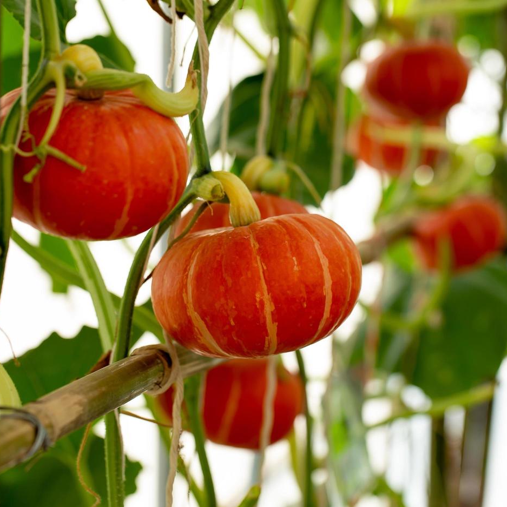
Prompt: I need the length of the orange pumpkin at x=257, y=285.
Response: 157 millimetres

